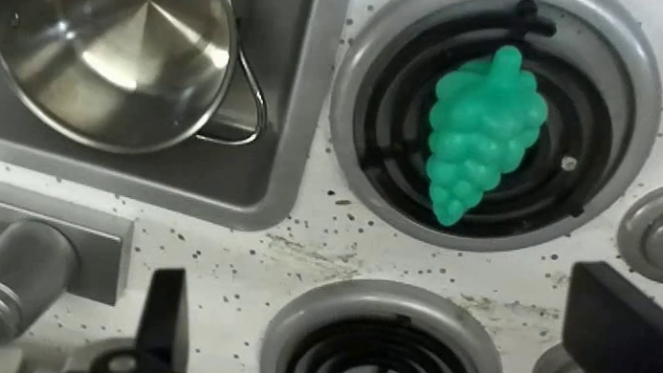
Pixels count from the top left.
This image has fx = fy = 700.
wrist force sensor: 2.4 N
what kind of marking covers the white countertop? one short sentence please it's covered in small dark speckles.
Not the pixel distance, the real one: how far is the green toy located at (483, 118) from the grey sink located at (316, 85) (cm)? 8.8 centimetres
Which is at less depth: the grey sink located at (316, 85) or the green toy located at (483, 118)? the green toy
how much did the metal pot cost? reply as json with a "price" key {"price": "can't tell from the photo"}
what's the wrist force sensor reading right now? 2.4 N
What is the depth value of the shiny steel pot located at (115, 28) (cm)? 37.2 centimetres
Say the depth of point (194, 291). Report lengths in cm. 40.3 centimetres
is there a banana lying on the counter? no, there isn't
